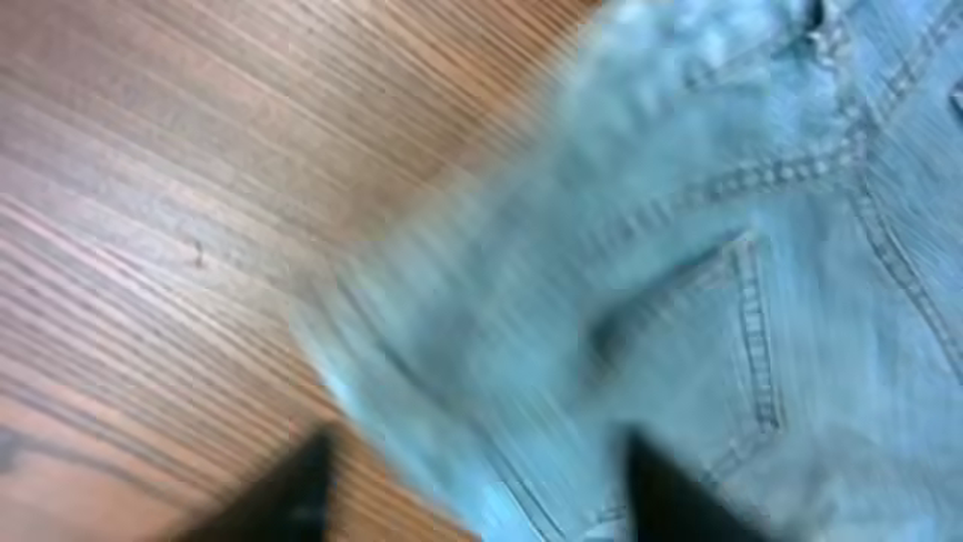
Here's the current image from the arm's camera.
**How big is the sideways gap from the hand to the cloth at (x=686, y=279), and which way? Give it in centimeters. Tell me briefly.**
Best guess: 8.1 cm right.

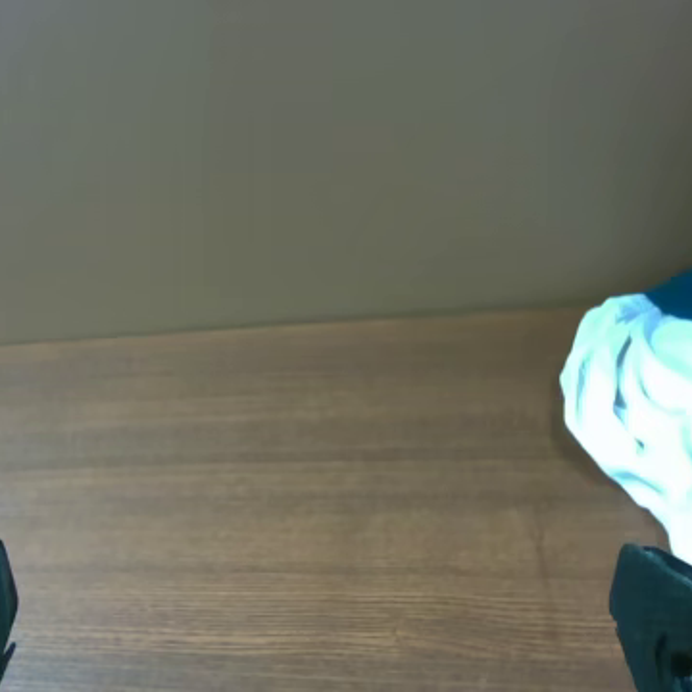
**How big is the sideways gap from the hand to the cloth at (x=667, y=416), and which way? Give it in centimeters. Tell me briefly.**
Best guess: 21.4 cm right.

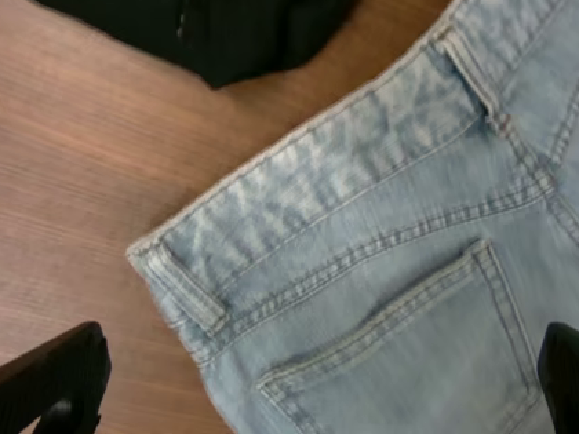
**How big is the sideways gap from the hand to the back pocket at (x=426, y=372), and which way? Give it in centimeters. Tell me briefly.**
Best guess: 5.4 cm right.

